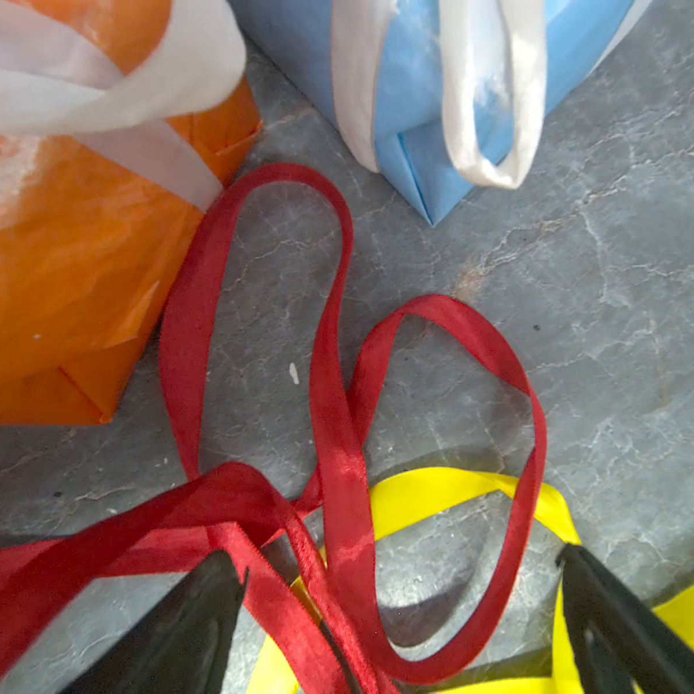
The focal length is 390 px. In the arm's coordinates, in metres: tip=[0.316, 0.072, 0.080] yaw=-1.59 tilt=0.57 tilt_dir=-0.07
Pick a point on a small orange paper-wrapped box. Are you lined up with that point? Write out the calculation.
Small orange paper-wrapped box: pixel (22, 247)
Where the gripper would land: (394, 493)
Gap right in the image ≈ -0.093 m
Gap up in the image ≈ 0.072 m
Image right, in the arm's axes = (cos(yaw), sin(yaw)) = (cos(-1.59), sin(-1.59)) = (-0.019, -1.000)
Image up, in the arm's axes = (-sin(yaw), cos(yaw)) = (1.000, -0.019)
Move = gap right · image right + gap up · image up = -0.093 · (-0.019, -1.000) + 0.072 · (1.000, -0.019) = (0.074, 0.092) m
Target = tip + move = (0.316, 0.072) + (0.074, 0.092) = (0.390, 0.164) m
Length of the move = √(0.074² + 0.092²) = 0.118 m
Lined up (within 0.02 m)? 0.118 ≥ 0.02, so no
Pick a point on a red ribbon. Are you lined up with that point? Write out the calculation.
Red ribbon: pixel (226, 512)
Where the gripper would land: (394, 493)
Gap right in the image ≈ -0.067 m
Gap up in the image ≈ -0.005 m
Image right, in the arm's axes = (cos(yaw), sin(yaw)) = (cos(-1.59), sin(-1.59)) = (-0.019, -1.000)
Image up, in the arm's axes = (-sin(yaw), cos(yaw)) = (1.000, -0.019)
Move = gap right · image right + gap up · image up = -0.067 · (-0.019, -1.000) + (-0.005) · (1.000, -0.019) = (-0.004, 0.067) m
Target = tip + move = (0.316, 0.072) + (-0.004, 0.067) = (0.312, 0.139) m
Length of the move = √((-0.004)² + 0.067²) = 0.067 m
Lined up (within 0.02 m)? 0.067 ≥ 0.02, so no
